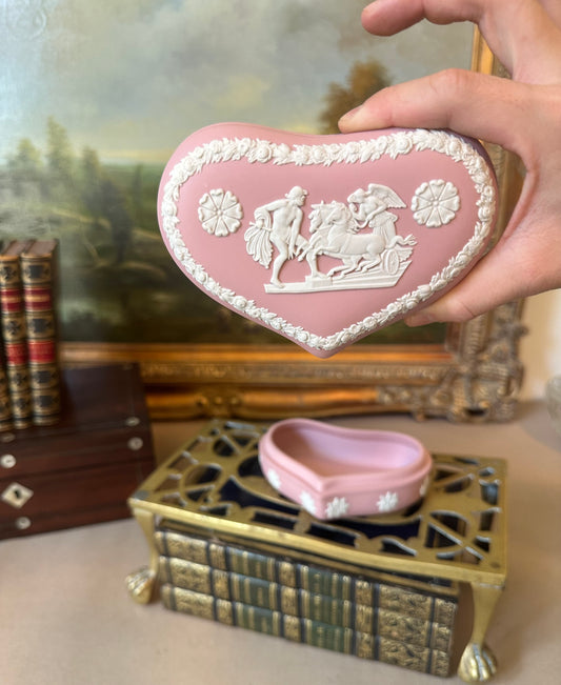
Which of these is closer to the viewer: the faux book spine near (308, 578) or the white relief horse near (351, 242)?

The white relief horse

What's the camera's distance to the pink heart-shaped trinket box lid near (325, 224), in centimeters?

32.6 centimeters

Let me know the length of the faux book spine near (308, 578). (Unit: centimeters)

14.3 centimeters

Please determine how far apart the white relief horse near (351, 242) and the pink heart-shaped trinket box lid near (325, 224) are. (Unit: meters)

0.010 meters

